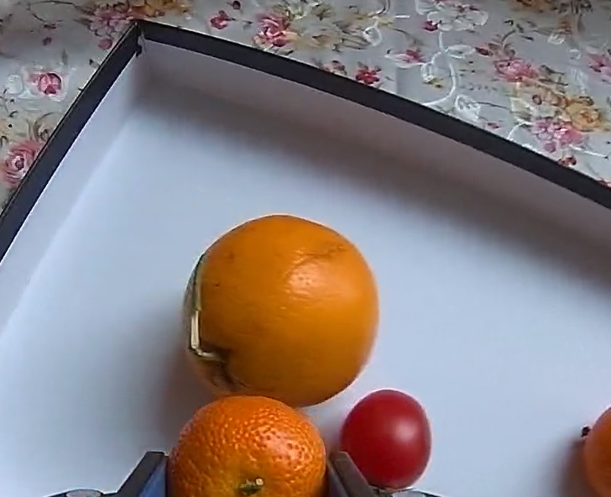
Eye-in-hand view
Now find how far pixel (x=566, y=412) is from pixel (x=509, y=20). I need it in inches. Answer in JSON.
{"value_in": 9.2}
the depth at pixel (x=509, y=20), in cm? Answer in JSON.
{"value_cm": 34.8}
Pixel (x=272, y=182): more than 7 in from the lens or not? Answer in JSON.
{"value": true}
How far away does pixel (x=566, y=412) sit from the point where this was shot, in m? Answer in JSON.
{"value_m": 0.237}
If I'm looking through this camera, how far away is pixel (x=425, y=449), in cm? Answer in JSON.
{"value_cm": 21.0}
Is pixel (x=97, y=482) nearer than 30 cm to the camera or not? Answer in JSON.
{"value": true}
